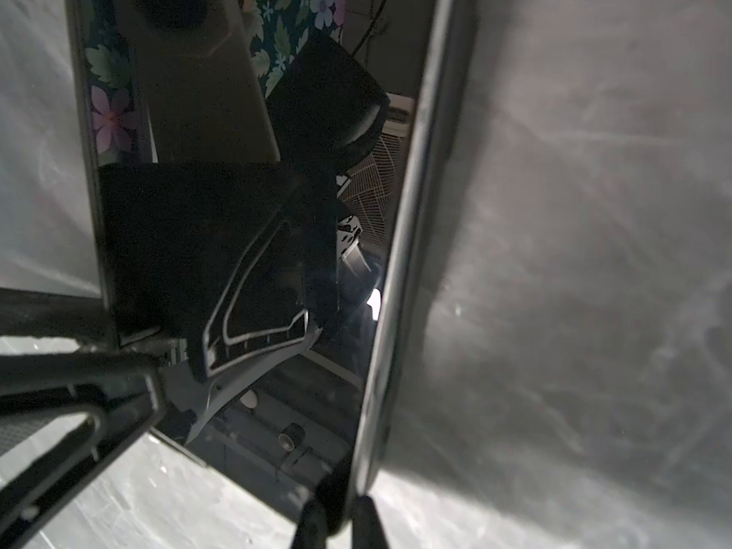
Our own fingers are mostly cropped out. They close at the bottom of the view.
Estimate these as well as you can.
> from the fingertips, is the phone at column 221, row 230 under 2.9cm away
nope
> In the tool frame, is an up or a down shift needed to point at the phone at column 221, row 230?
up
